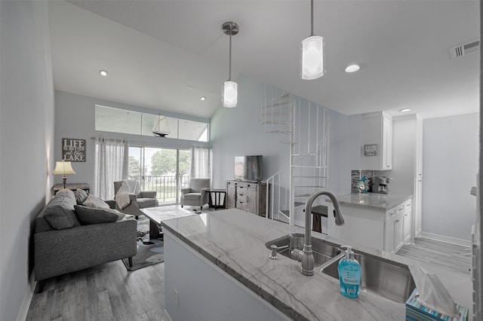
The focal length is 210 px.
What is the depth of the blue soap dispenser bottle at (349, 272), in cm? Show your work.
Opposite edges: (349, 246), (349, 297)
True size ≈ 18.4 cm
Size in pixels = 297 - 246 = 51 px
Depth = focal length × true size / size in pixels = 210 × 18.4 / 51 = 75.8 cm
